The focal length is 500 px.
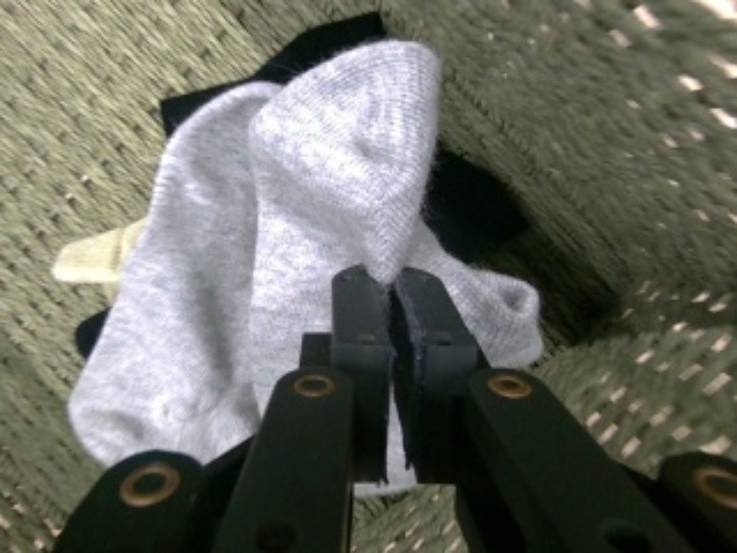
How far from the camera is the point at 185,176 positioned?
0.13m

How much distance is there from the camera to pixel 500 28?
0.479 feet

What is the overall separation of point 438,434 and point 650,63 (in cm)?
9.2

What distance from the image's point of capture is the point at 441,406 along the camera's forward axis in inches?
3.16

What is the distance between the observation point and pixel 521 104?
0.17 meters

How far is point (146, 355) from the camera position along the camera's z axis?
151 millimetres

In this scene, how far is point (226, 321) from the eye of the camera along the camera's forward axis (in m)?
0.15

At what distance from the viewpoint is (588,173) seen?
173 mm

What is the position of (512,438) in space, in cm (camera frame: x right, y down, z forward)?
(1.7, 2.0, 6.2)

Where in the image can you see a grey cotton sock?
(312,231)

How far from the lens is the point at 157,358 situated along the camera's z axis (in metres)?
0.15

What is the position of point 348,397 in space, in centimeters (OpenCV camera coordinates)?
(-0.3, 1.7, 6.9)

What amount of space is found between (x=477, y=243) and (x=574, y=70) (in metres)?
0.07

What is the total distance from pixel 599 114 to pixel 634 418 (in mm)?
82

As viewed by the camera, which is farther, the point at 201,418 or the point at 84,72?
the point at 84,72

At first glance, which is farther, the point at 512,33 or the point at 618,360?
the point at 618,360

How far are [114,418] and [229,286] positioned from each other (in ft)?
0.20

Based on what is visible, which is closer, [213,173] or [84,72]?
[213,173]
